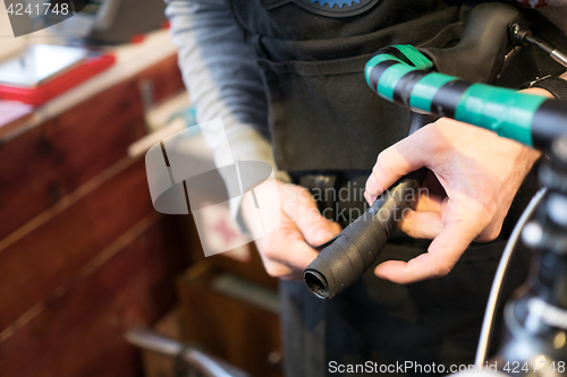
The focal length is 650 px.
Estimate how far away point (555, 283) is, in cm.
39.2
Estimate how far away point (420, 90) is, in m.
0.44
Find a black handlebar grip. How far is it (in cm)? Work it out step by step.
Location: (361, 240)
Edge pixels: (313, 293), (425, 169)
Span in pixels = √((425 − 313)² + (293 − 169)²) = 167 px
Real span ≈ 13.5 cm
Depth = focal length × real span / span in pixels = 650 × 13.5 / 167 = 52.5 cm
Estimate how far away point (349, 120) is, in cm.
65.0
